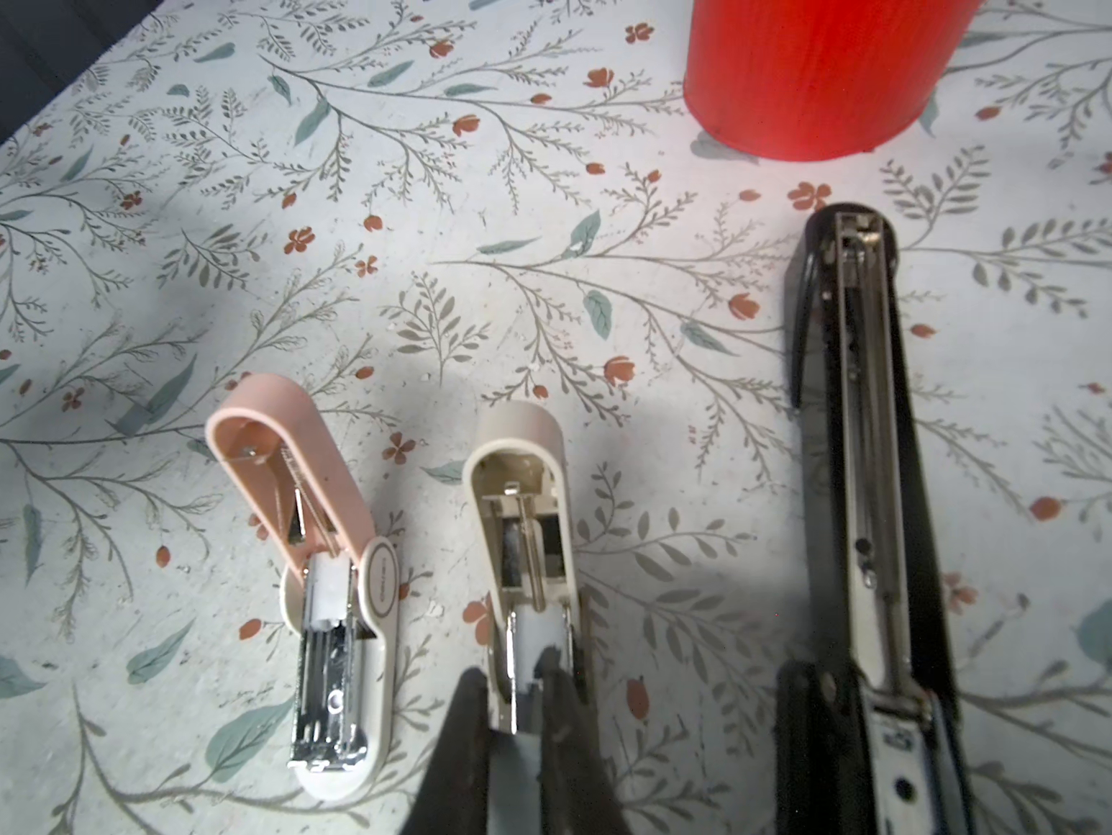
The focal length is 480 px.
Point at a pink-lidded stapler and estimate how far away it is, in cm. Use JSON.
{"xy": [272, 442], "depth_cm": 12.0}
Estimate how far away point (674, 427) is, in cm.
17.0
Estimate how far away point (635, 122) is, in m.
0.239
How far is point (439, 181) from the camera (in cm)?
24.6
